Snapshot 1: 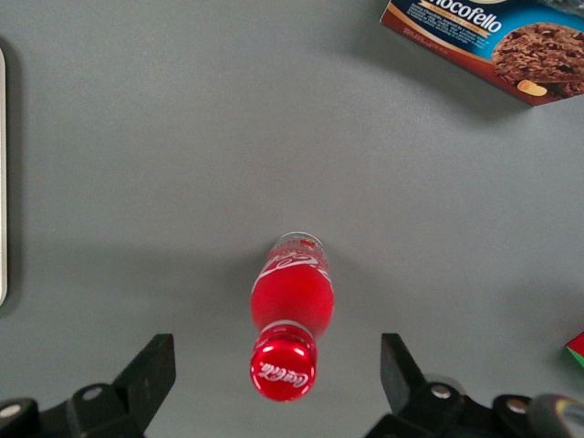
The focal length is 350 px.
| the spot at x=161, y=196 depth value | 322 millimetres. |
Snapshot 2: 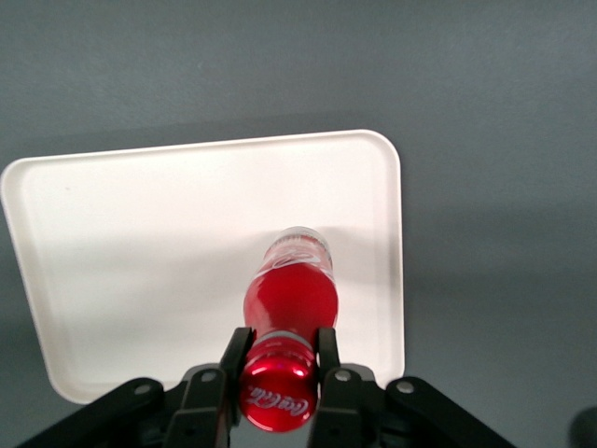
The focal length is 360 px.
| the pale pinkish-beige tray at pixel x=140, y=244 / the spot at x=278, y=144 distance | 172 millimetres. |
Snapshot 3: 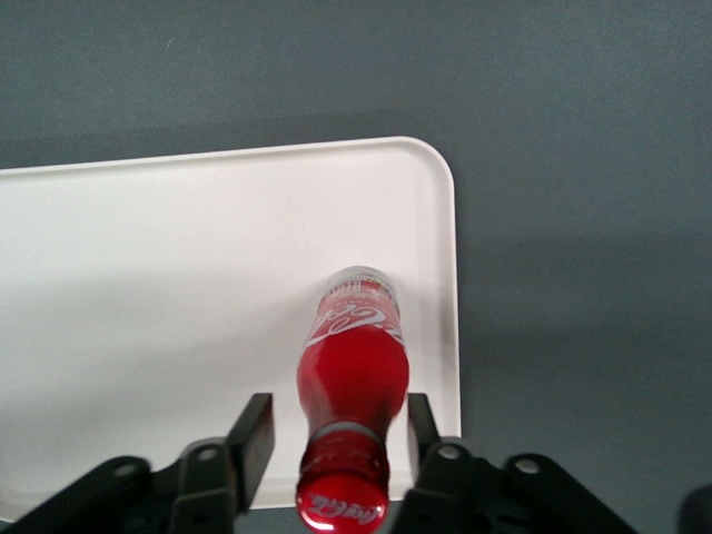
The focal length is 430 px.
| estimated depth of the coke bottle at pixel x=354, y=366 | 167 millimetres. |
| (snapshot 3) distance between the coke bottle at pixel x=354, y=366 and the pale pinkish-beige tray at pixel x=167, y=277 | 189 millimetres. |
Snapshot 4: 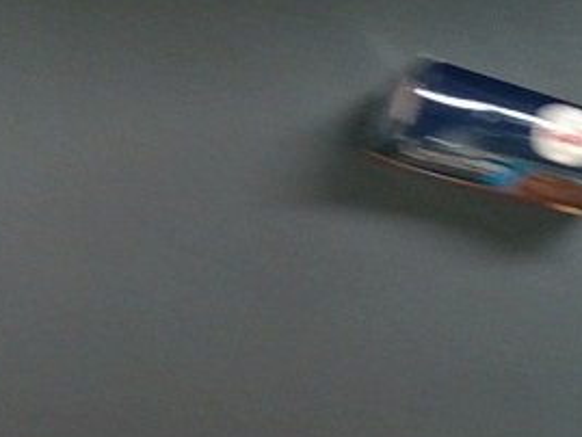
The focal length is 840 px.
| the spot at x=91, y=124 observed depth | 544 millimetres. |
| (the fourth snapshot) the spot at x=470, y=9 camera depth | 576 millimetres. |
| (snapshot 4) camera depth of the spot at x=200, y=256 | 552 millimetres. |
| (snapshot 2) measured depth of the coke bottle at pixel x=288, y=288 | 180 millimetres. |
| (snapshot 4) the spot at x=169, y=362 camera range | 548 millimetres. |
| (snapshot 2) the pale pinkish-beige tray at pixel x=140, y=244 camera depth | 361 millimetres. |
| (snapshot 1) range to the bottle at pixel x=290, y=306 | 186 millimetres. |
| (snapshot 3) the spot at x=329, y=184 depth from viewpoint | 285 millimetres. |
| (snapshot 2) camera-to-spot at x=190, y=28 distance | 318 millimetres. |
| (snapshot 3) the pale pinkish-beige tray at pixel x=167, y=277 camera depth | 298 millimetres. |
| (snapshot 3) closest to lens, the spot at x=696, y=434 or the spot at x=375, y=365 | The spot at x=375, y=365. |
